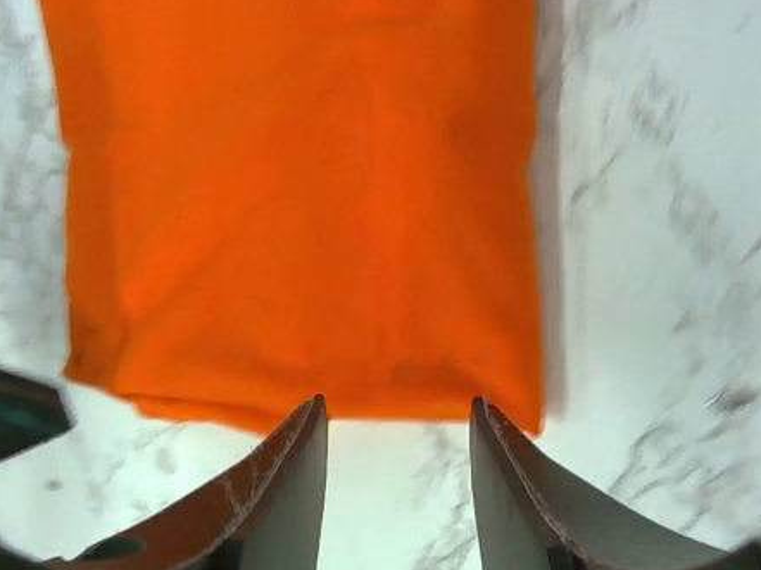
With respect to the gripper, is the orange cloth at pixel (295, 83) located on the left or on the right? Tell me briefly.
The orange cloth? left.
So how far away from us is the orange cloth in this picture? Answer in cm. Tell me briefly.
About 21.3 centimetres from the camera.
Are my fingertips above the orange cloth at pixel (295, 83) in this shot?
No.
